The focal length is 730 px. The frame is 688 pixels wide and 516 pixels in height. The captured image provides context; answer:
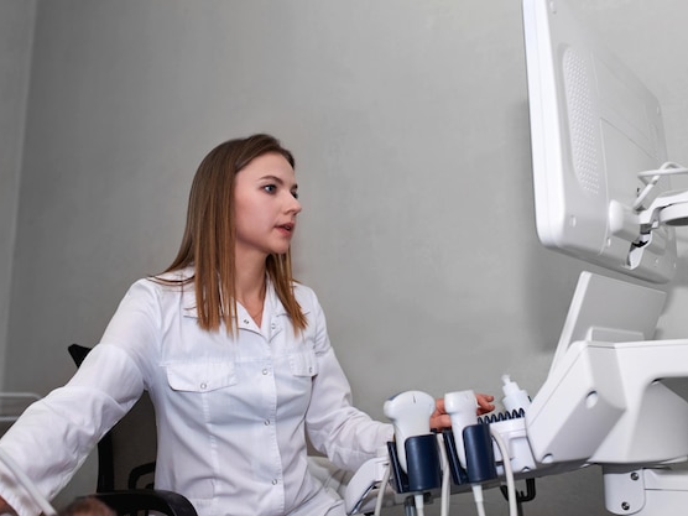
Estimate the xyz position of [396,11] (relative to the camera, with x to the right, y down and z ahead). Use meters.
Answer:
(0.14, -0.67, 2.00)

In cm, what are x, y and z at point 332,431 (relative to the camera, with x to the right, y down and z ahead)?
(-2, 35, 148)

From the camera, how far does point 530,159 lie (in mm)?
1695

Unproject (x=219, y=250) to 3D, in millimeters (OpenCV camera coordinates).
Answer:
(-243, -15, 1430)

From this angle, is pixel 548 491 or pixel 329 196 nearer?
pixel 548 491

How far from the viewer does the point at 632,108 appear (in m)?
1.12

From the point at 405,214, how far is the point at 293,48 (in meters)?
0.70

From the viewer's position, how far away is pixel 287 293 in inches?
59.4

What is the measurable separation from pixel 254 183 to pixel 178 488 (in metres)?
0.60

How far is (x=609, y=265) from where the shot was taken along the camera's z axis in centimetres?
97

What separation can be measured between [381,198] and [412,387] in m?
0.50

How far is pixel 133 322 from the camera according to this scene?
1246 mm

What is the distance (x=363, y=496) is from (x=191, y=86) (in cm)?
193

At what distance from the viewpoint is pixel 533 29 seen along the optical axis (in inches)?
35.8

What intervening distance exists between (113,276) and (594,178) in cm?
210

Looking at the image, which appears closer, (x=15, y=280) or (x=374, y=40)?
(x=374, y=40)

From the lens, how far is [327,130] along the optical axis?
2.09 m

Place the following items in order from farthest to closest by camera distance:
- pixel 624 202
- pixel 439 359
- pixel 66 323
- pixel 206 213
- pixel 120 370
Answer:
pixel 66 323, pixel 439 359, pixel 206 213, pixel 120 370, pixel 624 202

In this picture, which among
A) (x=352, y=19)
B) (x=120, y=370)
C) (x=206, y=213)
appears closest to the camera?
(x=120, y=370)

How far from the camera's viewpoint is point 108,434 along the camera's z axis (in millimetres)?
1650

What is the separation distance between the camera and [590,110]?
94cm

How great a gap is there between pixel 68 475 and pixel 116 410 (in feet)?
0.50

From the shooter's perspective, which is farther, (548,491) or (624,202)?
(548,491)
